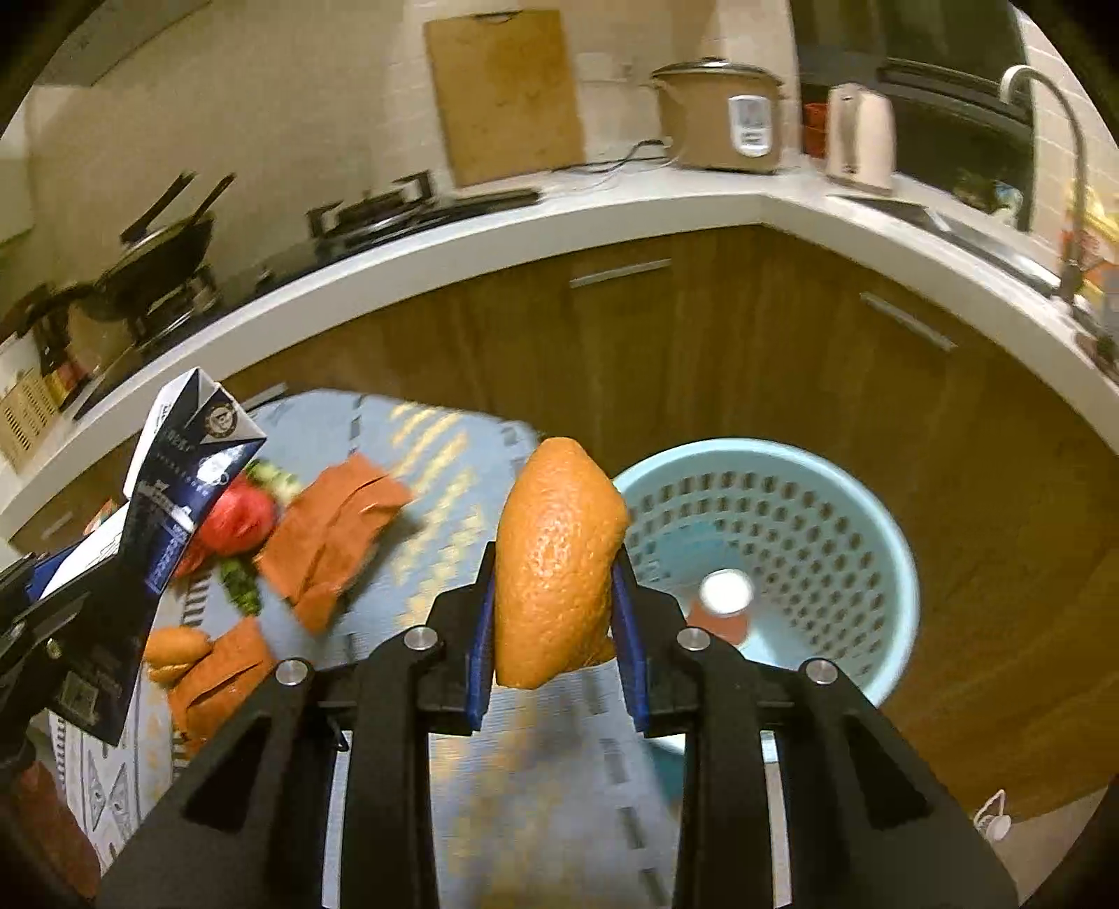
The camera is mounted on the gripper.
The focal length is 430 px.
<question>A lid slides in horizontally and hides the white cap at pixel (724, 598) only after hiding the orange peel. From which side of the image does it enter: left or right?</question>
<answer>Left</answer>
<question>Is it wrong to say the white cap at pixel (724, 598) isn't to the right of the orange peel?</question>
<answer>Yes</answer>
<question>Which half of the photo should I crop off to remove the part of the basket at pixel (804, 532), left or right?</question>
<answer>Right</answer>
